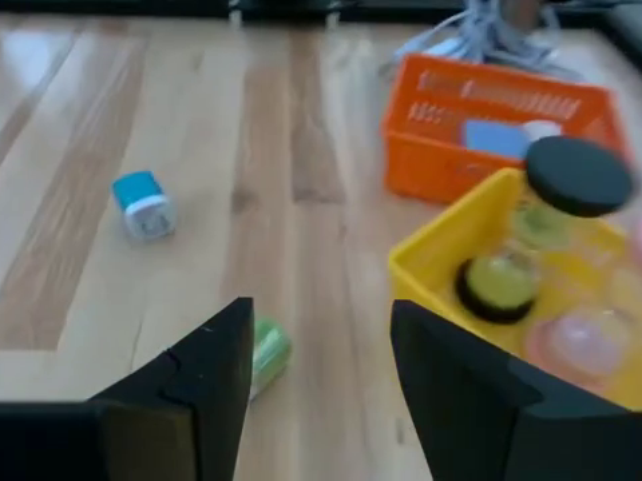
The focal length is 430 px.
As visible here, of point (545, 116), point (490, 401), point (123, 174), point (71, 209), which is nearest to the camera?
point (490, 401)

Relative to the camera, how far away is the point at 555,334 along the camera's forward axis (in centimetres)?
23.4

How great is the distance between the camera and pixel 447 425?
0.260 ft

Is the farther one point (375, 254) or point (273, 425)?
point (375, 254)

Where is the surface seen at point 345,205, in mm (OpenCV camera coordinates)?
(17, -25, 314)

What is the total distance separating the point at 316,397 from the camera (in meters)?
0.223

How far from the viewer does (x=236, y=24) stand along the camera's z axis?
1.556 ft

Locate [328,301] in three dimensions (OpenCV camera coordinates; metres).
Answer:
(0.004, 0.036, 0.261)

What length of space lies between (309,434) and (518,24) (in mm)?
415

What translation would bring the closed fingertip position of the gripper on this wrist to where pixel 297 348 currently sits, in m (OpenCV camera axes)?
(-0.014, 0.040, 0.130)

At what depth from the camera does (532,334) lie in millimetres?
248

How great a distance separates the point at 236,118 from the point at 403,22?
0.264 meters

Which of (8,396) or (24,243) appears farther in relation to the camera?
(24,243)

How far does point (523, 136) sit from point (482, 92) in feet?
0.165

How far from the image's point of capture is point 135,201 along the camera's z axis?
0.258 m

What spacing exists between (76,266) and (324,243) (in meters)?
0.157

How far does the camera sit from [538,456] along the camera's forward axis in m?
0.056

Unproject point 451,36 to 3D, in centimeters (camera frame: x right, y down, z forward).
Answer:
(12.4, -19.5, 42.8)

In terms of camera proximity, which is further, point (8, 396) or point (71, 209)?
point (71, 209)

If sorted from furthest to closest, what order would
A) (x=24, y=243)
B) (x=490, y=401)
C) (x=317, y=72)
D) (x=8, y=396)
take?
(x=317, y=72) → (x=24, y=243) → (x=8, y=396) → (x=490, y=401)

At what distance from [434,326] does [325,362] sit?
15.6 cm

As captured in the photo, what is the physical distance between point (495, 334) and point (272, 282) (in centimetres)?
13.2

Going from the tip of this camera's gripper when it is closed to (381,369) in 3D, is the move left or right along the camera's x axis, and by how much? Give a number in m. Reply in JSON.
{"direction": "right", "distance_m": 0.031}

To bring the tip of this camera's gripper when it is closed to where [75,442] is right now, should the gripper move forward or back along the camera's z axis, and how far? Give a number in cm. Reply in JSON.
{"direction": "back", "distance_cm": 7.5}

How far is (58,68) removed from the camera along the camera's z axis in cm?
39.6

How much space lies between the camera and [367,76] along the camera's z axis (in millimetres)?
429

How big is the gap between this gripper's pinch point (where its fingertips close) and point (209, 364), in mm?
45
